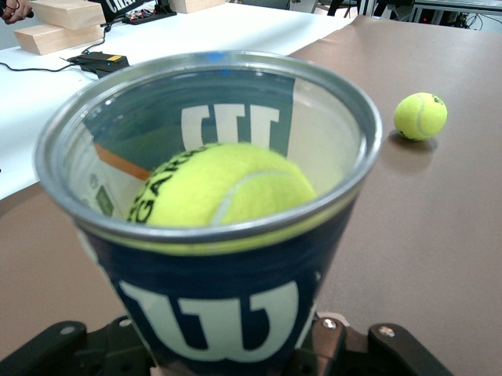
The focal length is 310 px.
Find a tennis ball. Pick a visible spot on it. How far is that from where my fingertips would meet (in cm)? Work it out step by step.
Where the fingertips would meet: pixel (234, 306), depth ≈ 16.4 cm
Tennis ball: pixel (213, 184), depth ≈ 8.9 cm
Forward = object depth − fingertip depth = 8.9 − 16.4 = -7.5 cm
Right of the fingertips ≈ -0.1 cm
Down from the fingertips ≈ -6.4 cm
Straight-line distance = √(forward² + right² + down²) = √((-7.5)² + (-0.1)² + (-6.4)²) = 9.9 cm
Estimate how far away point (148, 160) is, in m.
0.11
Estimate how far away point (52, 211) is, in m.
0.34
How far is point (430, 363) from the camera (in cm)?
9.1
